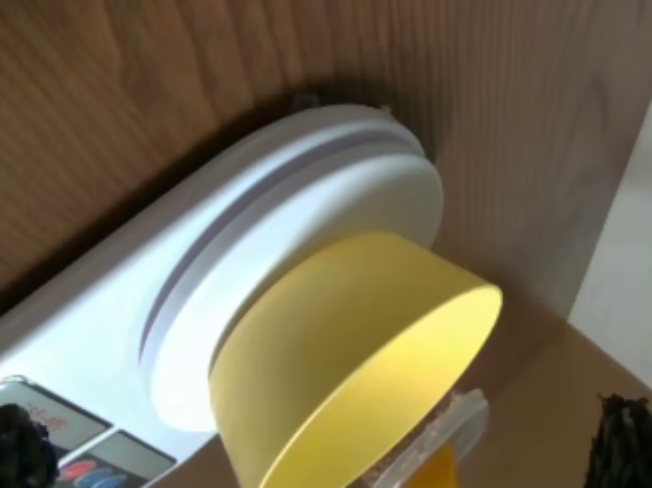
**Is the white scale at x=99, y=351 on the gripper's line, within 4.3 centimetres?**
no

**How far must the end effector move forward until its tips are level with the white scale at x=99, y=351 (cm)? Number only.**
9.2

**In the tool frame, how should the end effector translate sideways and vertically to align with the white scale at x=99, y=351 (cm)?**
6.9 left and 5.5 down

